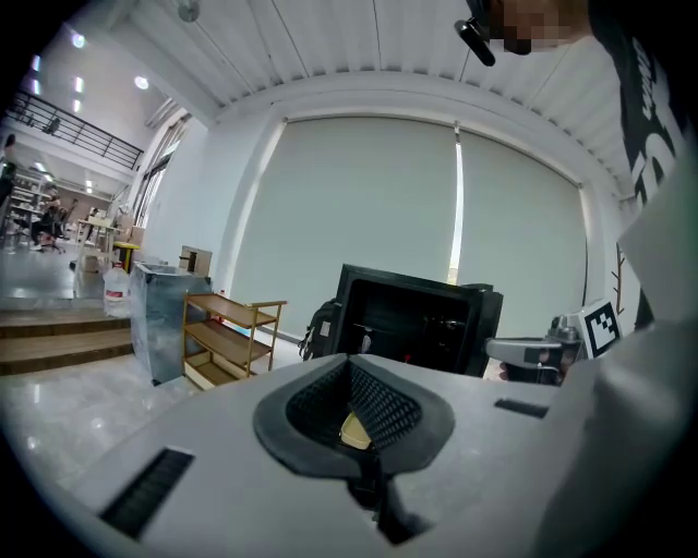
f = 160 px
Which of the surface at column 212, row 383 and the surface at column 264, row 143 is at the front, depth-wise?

the surface at column 212, row 383

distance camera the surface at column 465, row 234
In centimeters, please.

approx. 105.0 centimetres

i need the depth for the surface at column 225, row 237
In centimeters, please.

approx. 118.8 centimetres

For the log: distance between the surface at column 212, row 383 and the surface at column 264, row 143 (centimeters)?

approx. 210.4 centimetres

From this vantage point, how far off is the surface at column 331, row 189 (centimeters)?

approx. 124.5 centimetres

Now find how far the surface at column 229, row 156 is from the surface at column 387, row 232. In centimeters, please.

approx. 176.0 centimetres

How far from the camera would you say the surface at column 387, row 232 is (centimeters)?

approx. 115.0 centimetres

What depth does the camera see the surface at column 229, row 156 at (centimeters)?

approx. 124.5 centimetres

